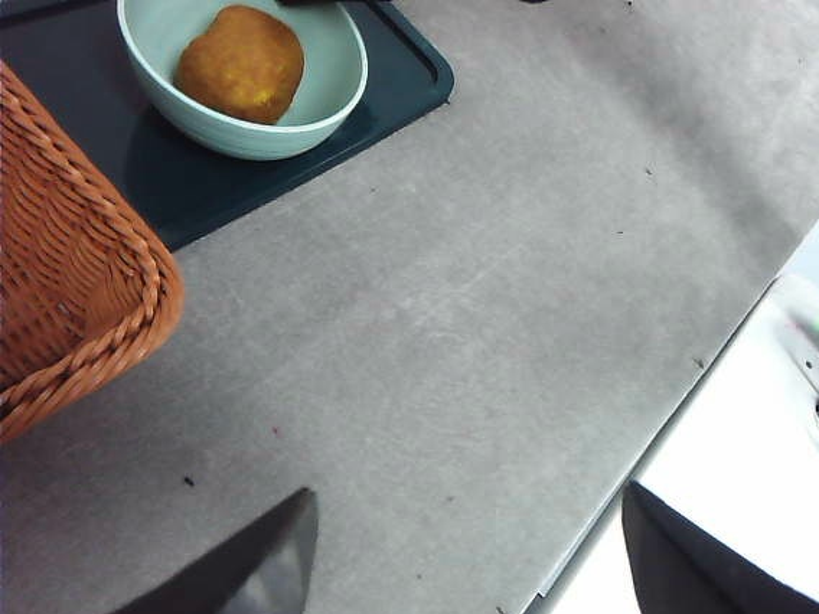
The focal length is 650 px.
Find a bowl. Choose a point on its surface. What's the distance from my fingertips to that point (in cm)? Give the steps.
Where the fingertips would meet: pixel (477, 503), depth ≈ 12.3 cm
Bowl: pixel (159, 28), depth ≈ 34.7 cm
Forward = object depth - fingertip depth = 34.7 - 12.3 = 22.4 cm
Right of the fingertips ≈ -16.6 cm
Down from the fingertips ≈ -19.8 cm
Total distance = sqrt(forward^2 + right^2 + down^2) = sqrt(22.4^2 + (-16.6)^2 + (-19.8)^2) = 34.2 cm
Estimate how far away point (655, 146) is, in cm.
52.4
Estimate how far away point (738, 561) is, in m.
0.091
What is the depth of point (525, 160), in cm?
45.9
